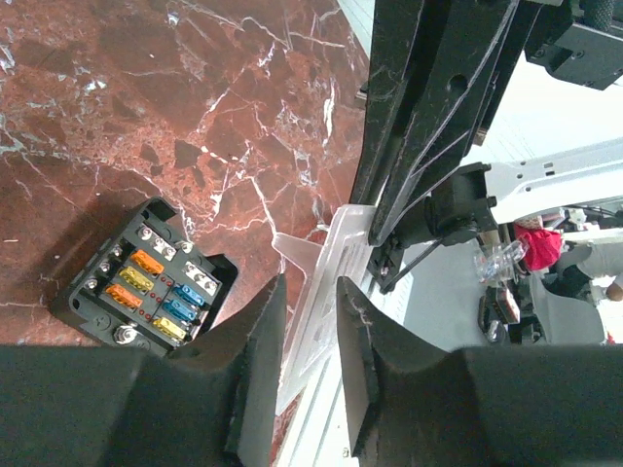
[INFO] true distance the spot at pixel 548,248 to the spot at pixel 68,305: 91.4 cm.
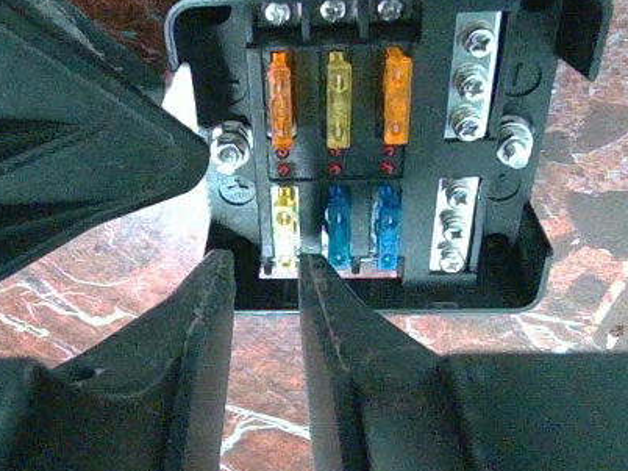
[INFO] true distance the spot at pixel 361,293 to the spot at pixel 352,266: 0.8 cm.
